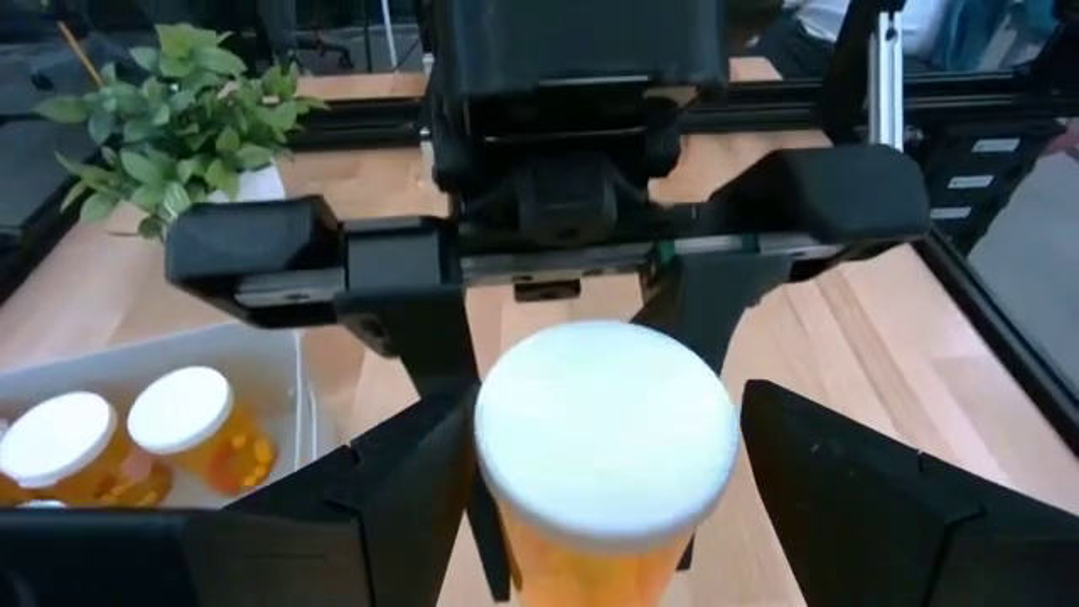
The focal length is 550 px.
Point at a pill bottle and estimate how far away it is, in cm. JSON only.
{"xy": [193, 424], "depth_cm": 25.5}
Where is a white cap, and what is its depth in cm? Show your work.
Pixel: (609, 413)
Edge pixels: (476, 435), (737, 435)
Size in the image = 737 − 476 = 261 px
Physical size ≈ 4.5 cm
Depth = focal length × physical size / size in the image = 550 × 4.5 / 261 = 9.5 cm
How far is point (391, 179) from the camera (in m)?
0.507
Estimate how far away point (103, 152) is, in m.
0.349
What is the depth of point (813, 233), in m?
0.142
